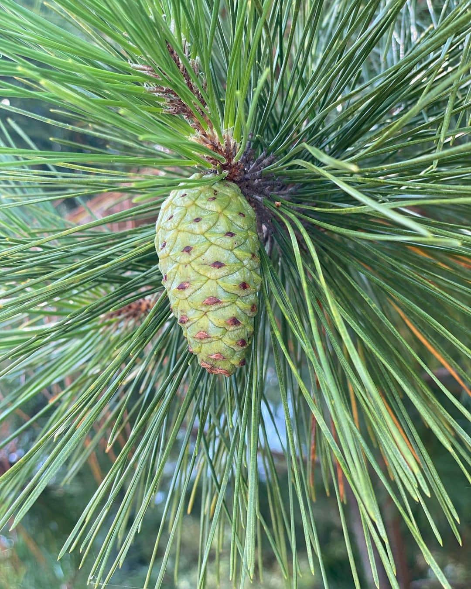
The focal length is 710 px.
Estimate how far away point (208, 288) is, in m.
0.29
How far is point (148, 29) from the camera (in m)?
0.26
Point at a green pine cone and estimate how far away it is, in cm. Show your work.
Pixel: (210, 271)
Edges: (199, 173), (226, 375)
Apparent size = √((226 − 199)² + (375 − 173)²) = 204 px
Actual size ≈ 8.3 cm
Depth = focal length × actual size / apparent size = 710 × 8.3 / 204 = 28.9 cm
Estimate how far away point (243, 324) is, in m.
0.29
